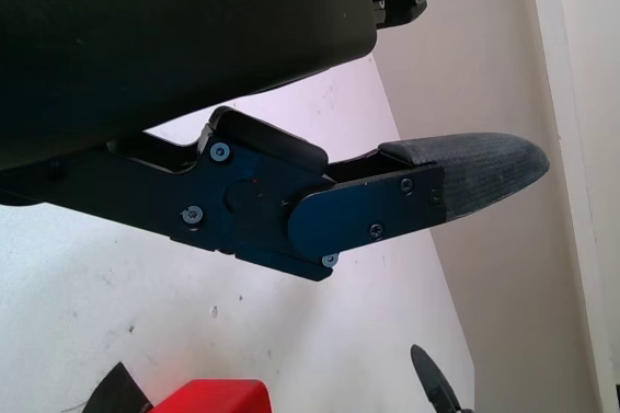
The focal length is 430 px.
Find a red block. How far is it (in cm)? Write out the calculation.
Location: (201, 396)
Edge pixels: (171, 396), (268, 396)
Span in the image = 268 - 171 = 97 px
Physical span ≈ 4.4 cm
Depth = focal length × physical span / span in the image = 430 × 4.4 / 97 = 19.5 cm
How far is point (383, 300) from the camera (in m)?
0.445
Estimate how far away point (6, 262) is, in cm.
14.3
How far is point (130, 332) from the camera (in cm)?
17.9
